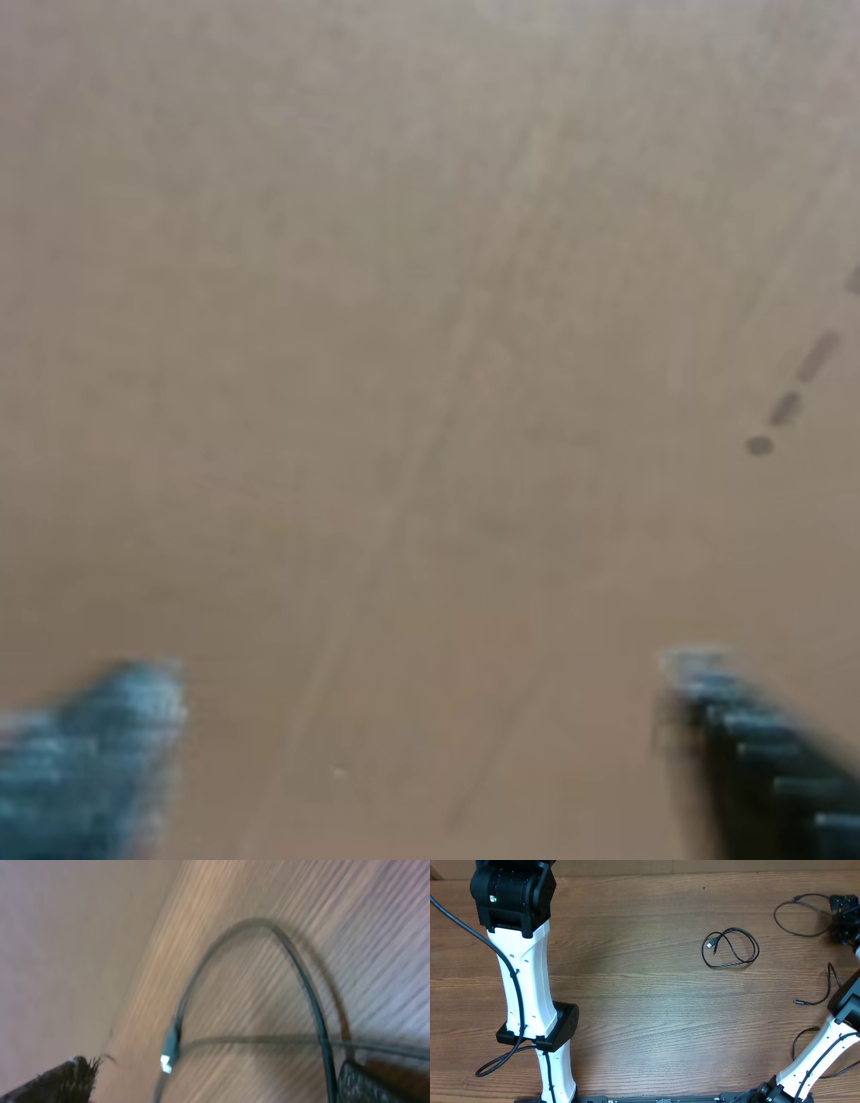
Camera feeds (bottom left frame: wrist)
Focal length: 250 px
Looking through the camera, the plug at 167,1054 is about 222 mm away.
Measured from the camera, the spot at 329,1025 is 122 mm away.
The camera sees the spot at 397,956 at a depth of 104 mm.
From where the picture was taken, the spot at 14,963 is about 229 mm away.
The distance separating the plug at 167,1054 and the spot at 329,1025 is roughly 147 mm.
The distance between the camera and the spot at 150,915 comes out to 260 mm.
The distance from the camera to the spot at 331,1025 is 122 mm.
